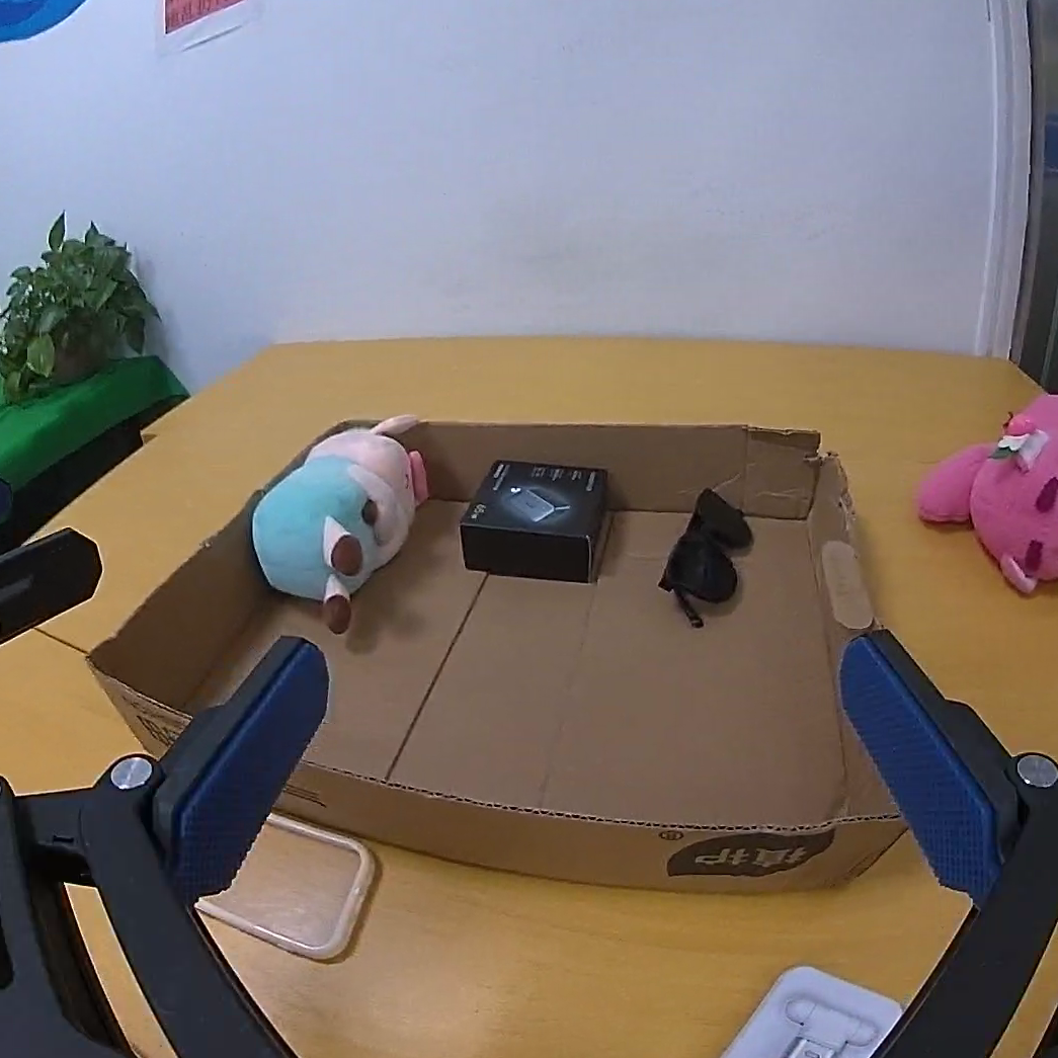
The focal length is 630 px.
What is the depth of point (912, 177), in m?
0.788
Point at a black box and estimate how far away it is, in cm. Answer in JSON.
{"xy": [534, 520], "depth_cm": 45.7}
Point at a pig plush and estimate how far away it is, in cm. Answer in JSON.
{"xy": [326, 511], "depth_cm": 40.2}
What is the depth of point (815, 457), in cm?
48.9
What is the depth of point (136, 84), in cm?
87.1
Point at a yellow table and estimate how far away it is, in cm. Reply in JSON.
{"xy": [580, 382], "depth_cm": 81.4}
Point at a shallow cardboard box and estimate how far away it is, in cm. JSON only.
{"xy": [783, 848], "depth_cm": 20.5}
